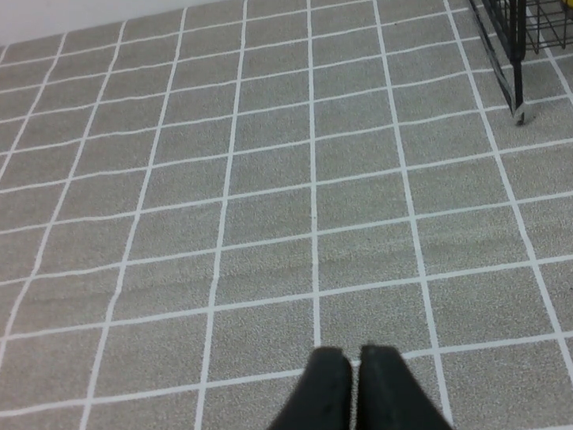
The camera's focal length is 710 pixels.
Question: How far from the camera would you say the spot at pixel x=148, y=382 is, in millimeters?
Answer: 292

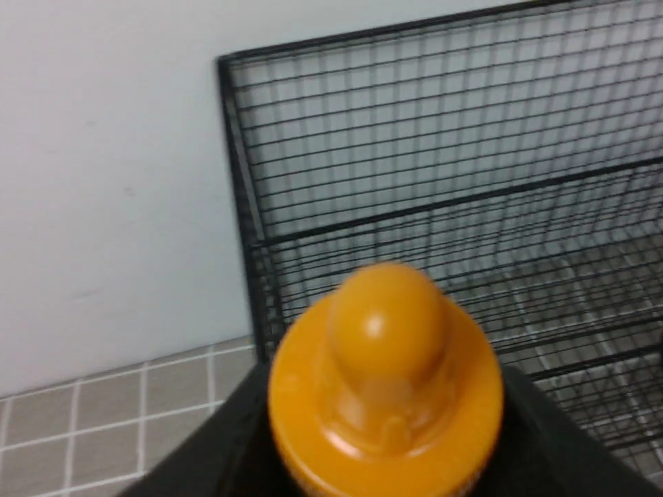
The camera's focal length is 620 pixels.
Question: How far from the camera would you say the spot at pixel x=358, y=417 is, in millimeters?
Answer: 77

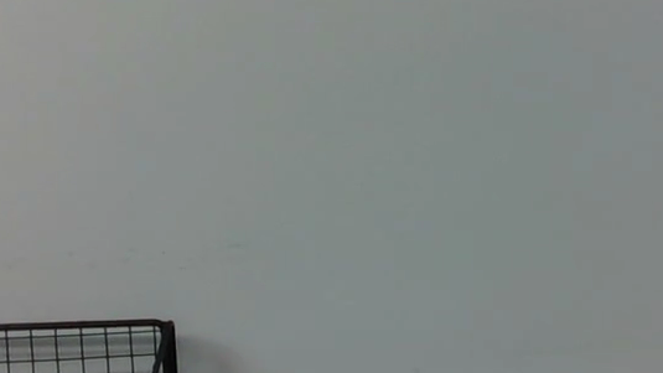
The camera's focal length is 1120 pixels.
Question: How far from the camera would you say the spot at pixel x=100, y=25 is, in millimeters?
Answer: 609

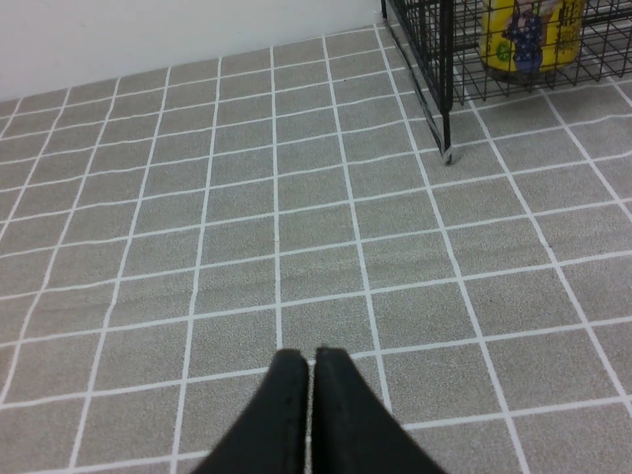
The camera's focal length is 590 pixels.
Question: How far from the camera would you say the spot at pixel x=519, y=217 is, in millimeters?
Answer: 332

